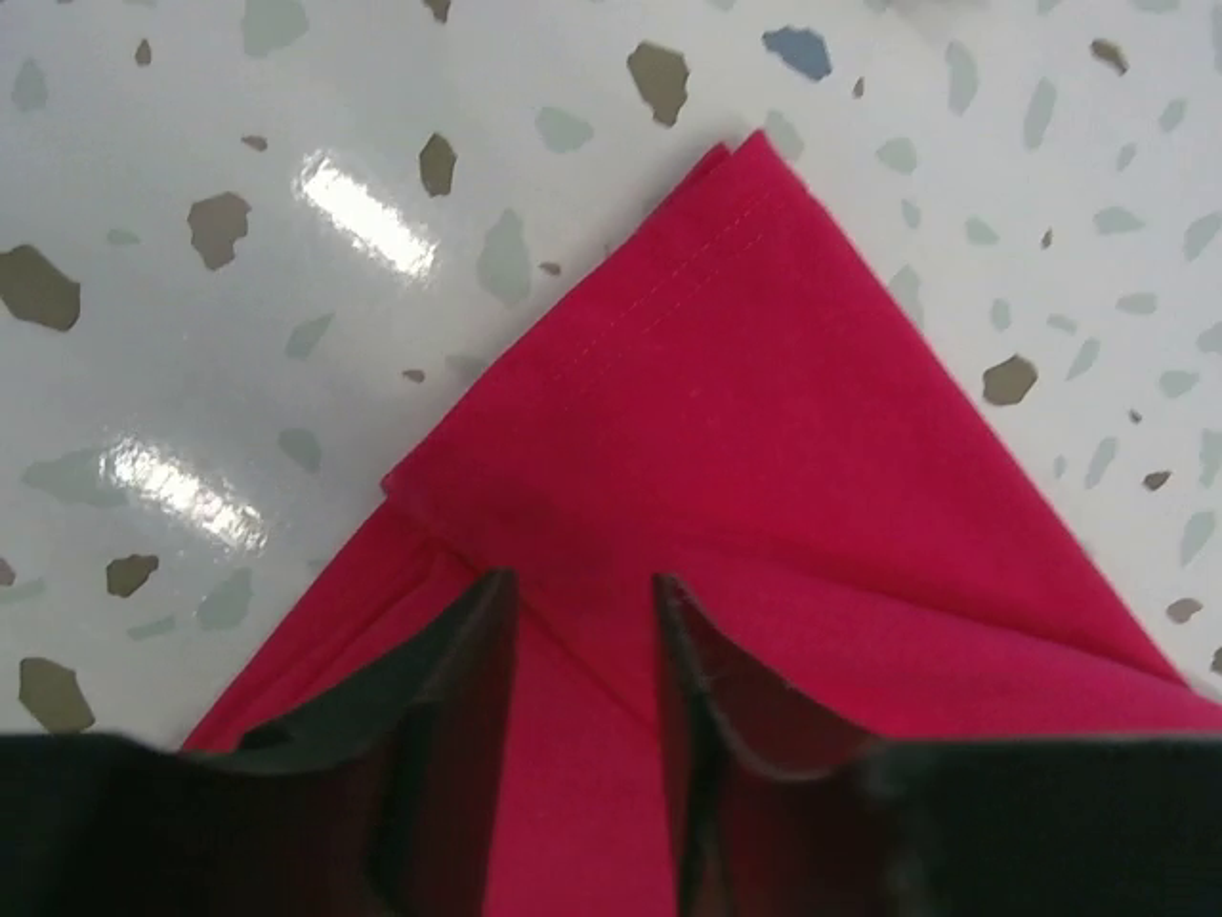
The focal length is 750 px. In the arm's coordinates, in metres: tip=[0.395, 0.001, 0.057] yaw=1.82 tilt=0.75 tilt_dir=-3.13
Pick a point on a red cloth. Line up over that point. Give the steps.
Red cloth: pixel (728, 419)
Where the gripper would land: (552, 543)
Error right in the picture: about 0.046 m
Error up in the picture: about 0.031 m
Picture right, in the arm's axes = (cos(yaw), sin(yaw)) = (cos(1.82), sin(1.82)) = (-0.247, 0.969)
Picture up, in the arm's axes = (-sin(yaw), cos(yaw)) = (-0.969, -0.247)
Move = error right * picture right + error up * picture up = 0.046 * (-0.247, 0.969) + 0.031 * (-0.969, -0.247) = (-0.041, 0.037) m
Goal = tip + move = (0.395, 0.001) + (-0.041, 0.037) = (0.354, 0.038) m
Distance to move = sqrt((-0.041)^2 + 0.037^2) = 0.055 m
Lined up before the move (within 0.02 m)? 0.055 >= 0.02, so no
